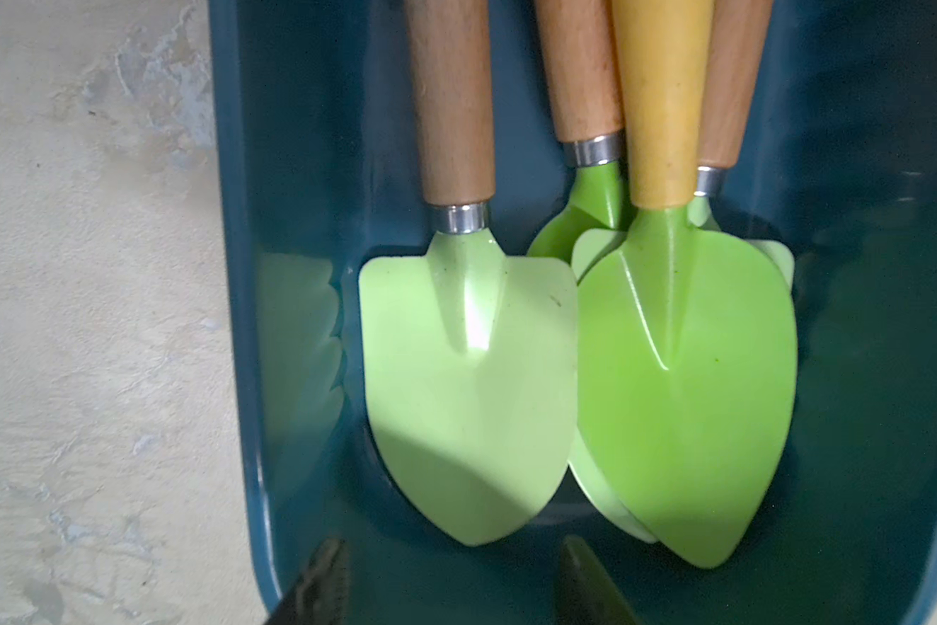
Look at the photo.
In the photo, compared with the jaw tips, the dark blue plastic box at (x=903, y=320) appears higher.
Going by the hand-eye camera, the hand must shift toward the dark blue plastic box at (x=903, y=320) up.
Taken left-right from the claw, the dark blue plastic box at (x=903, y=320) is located 10.8 cm right.
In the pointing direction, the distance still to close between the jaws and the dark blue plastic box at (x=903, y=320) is 3.8 cm.
